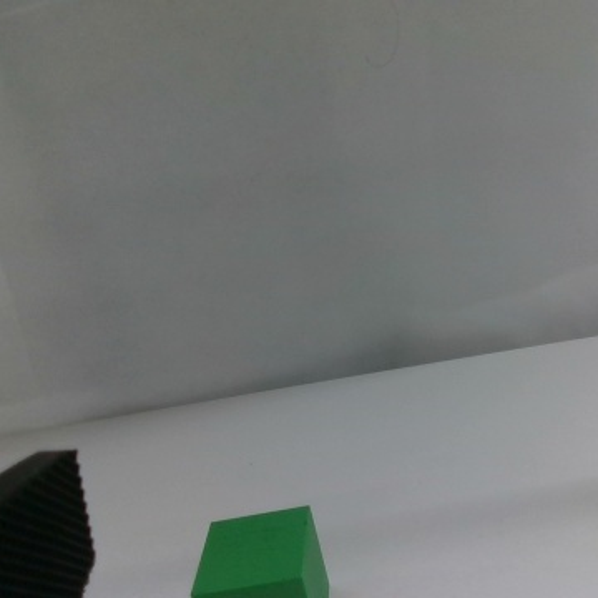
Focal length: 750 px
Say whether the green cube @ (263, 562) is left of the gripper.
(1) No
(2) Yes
2

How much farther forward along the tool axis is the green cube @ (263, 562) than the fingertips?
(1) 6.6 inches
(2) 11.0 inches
1

